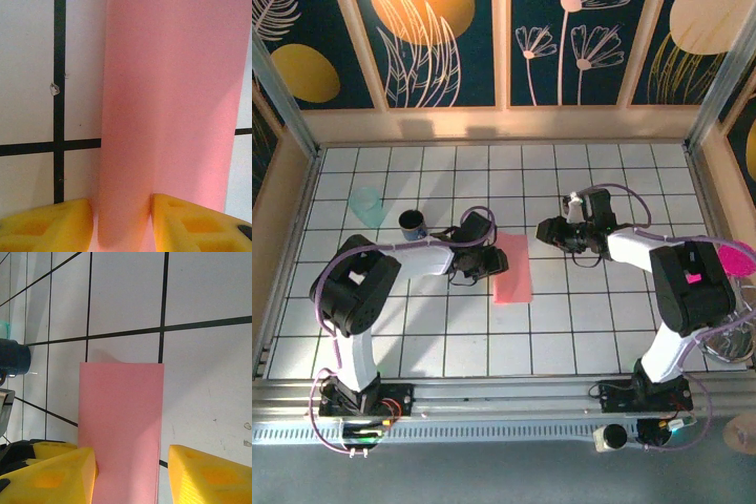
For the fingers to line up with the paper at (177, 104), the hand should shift 2.5 cm to the right.
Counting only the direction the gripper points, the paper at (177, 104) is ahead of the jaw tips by 1.3 cm.
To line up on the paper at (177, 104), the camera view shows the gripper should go up.
